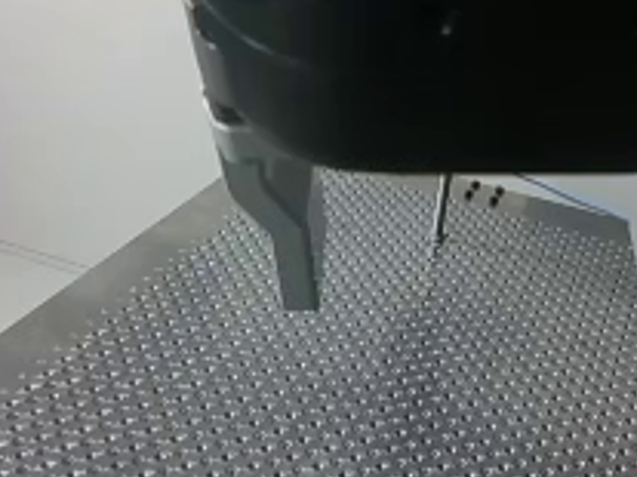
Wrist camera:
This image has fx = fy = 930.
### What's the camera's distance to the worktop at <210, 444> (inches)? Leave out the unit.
26.1

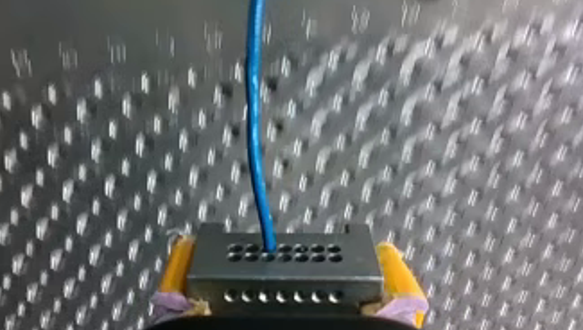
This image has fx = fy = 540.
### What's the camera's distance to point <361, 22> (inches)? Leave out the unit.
8.6

